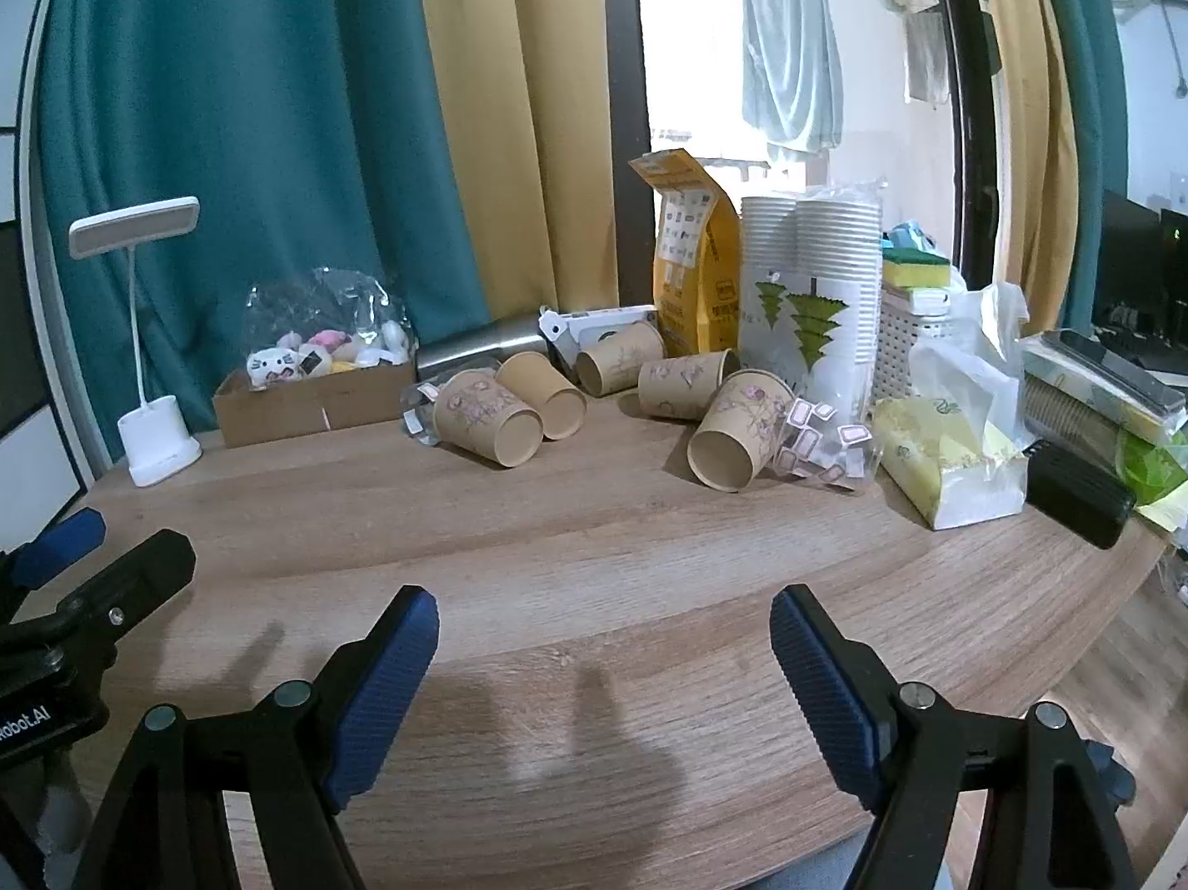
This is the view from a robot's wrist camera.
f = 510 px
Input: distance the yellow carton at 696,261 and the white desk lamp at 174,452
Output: The 3D distance between the yellow carton at 696,261 and the white desk lamp at 174,452 comes to 24.9 inches.
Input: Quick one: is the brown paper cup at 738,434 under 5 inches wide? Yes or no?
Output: yes
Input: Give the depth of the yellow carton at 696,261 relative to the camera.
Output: The estimated depth of the yellow carton at 696,261 from the camera is 18.2 inches.
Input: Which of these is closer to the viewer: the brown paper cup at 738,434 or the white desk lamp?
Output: The brown paper cup at 738,434 and the white desk lamp differ in depth, and the closer of them is the brown paper cup.
